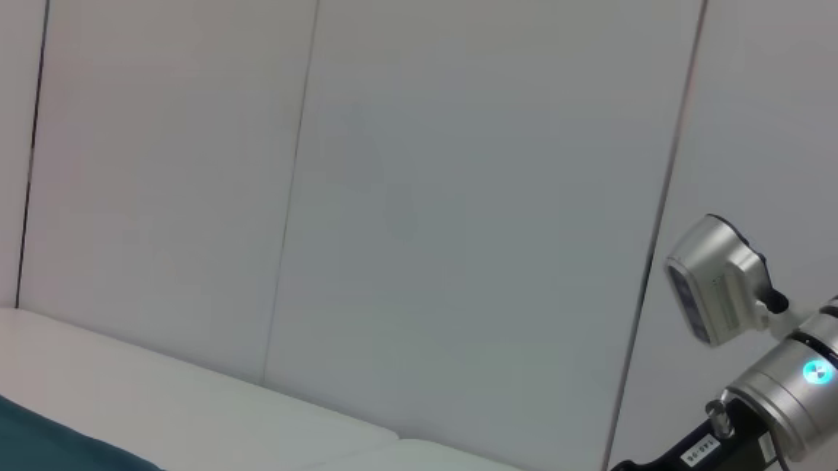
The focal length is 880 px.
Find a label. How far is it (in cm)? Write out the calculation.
Location: (707, 444)
Edge pixels: (686, 461), (715, 438)
Size in the image = √((715 − 686)² + (461 − 438)²) = 37 px
Actual size ≈ 2.2 cm
Distance = focal length × actual size / size in the image = 880 × 2.2 / 37 = 52.3 cm
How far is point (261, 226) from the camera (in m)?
0.97
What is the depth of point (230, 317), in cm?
100.5
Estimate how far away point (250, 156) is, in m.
0.97
